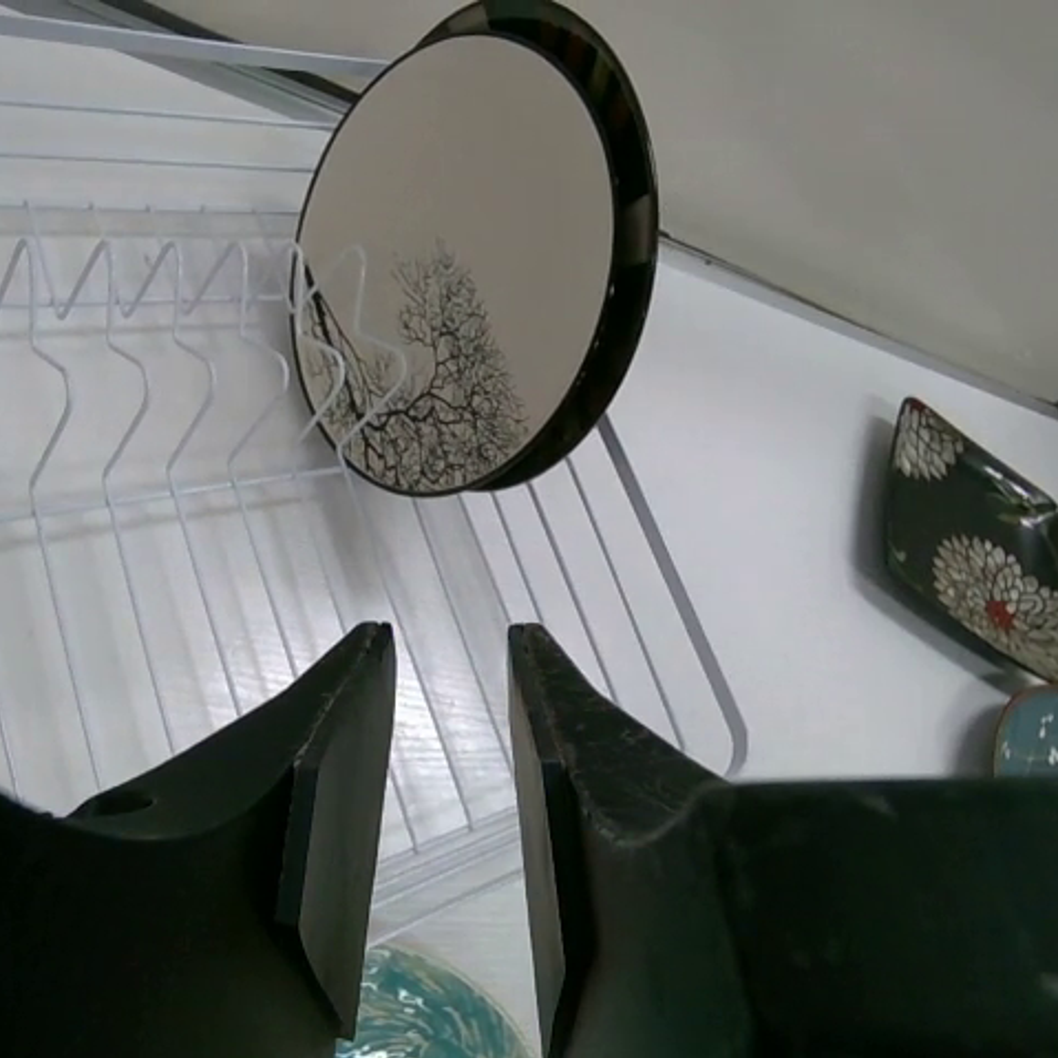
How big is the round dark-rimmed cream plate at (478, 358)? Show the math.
Actual size ≈ 20.1 cm
Opposite edges: (375, 480), (566, 62)
Size in the image = √((566 − 375)² + (480 − 62)²) = 460 px
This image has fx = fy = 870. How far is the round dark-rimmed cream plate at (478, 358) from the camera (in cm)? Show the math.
Distance from the camera = focal length × actual size ÷ size in the image = 870 × 20.1 ÷ 460 = 38.0 cm
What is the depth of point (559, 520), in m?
0.526
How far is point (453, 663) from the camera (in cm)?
45.5
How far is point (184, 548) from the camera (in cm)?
41.5
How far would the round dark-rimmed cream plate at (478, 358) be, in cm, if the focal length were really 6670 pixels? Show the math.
Distance from the camera = focal length × actual size ÷ size in the image = 6670 × 20.1 ÷ 460 = 291.4 cm
